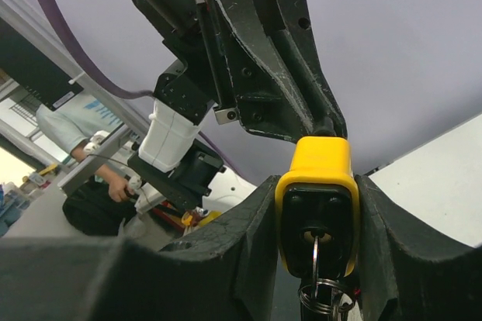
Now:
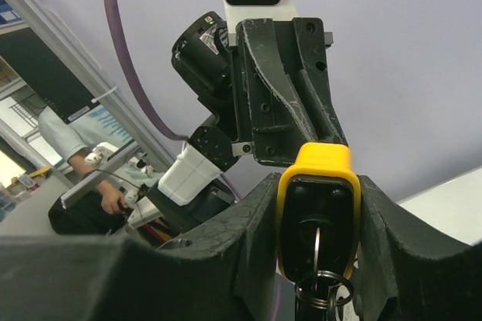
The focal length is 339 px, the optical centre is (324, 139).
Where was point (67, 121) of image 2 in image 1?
[53, 108]
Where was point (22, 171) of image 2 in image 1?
[32, 170]
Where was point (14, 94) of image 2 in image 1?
[12, 95]
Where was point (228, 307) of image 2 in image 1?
on the gripper
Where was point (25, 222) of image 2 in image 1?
[39, 219]
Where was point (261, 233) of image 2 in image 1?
on the gripper
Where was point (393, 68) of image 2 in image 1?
[376, 19]
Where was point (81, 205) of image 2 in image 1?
[92, 196]
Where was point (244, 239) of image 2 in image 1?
on the gripper
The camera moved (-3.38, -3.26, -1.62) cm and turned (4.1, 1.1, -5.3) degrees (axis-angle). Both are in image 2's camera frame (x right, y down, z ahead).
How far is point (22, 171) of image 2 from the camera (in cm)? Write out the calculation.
Match in image 1: (32, 170)
Lens distortion: too large to triangulate
Estimated depth ≈ 243.9 cm
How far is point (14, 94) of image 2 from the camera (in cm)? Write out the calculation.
Match in image 1: (12, 95)
Lens distortion: too large to triangulate
Estimated depth ≈ 228.1 cm
